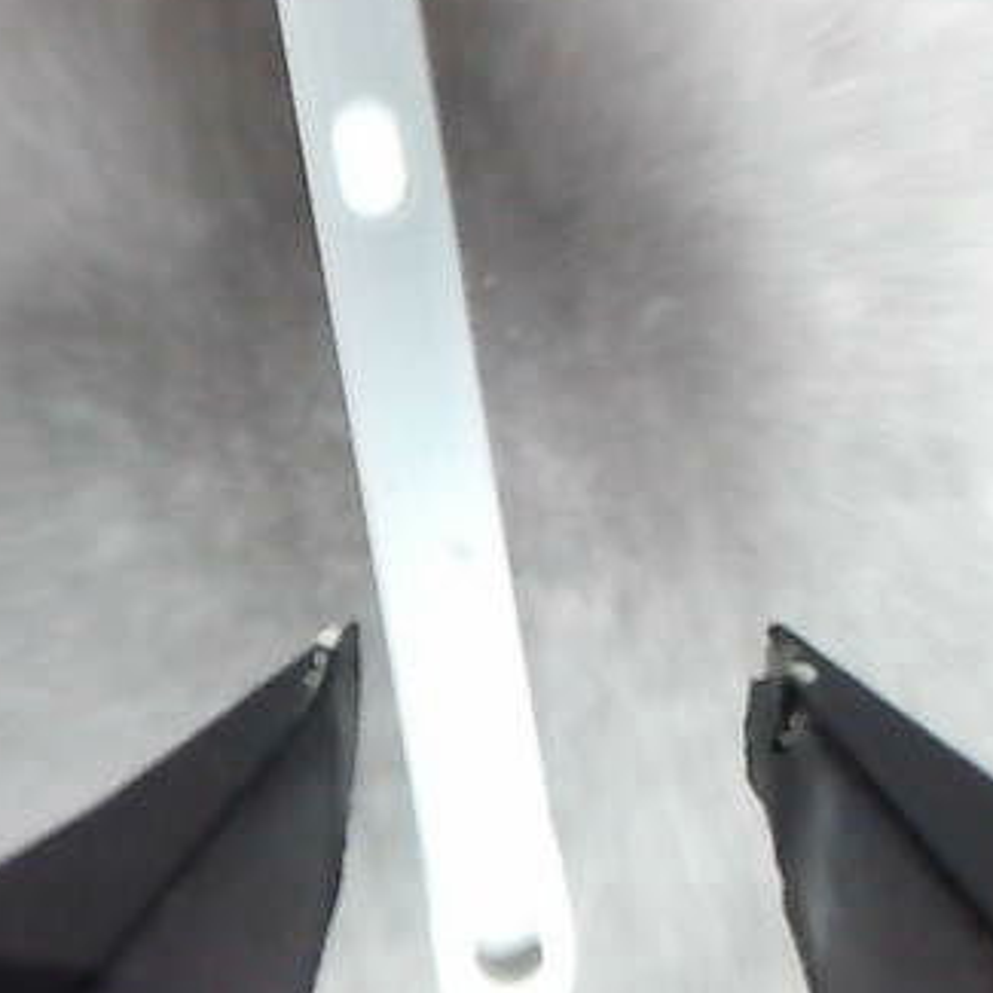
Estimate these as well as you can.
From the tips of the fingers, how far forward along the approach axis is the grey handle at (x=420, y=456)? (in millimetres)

63 millimetres.

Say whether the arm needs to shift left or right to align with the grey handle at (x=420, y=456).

Left.

